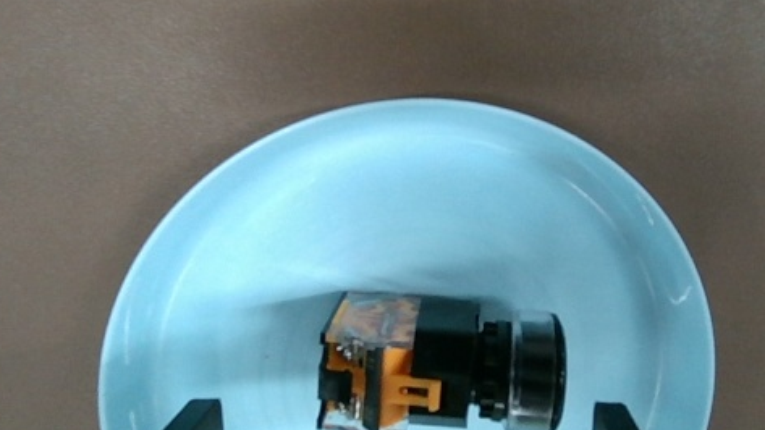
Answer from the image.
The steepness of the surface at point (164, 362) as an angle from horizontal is 23 degrees.
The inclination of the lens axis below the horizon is 76 degrees.
